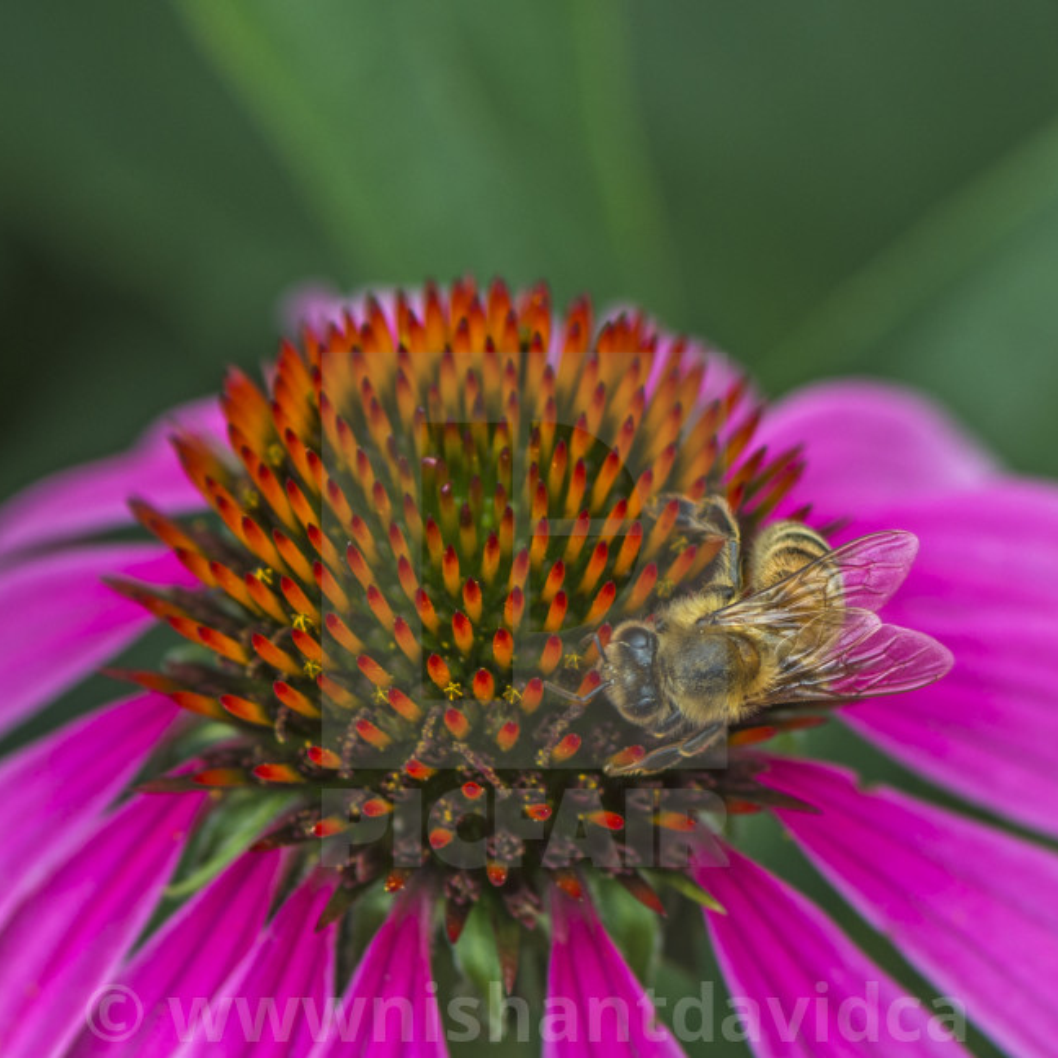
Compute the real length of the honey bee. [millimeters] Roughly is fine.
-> 13 millimeters
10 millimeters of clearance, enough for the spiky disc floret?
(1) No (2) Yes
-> 1
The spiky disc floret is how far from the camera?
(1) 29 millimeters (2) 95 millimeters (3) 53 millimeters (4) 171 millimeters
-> 2
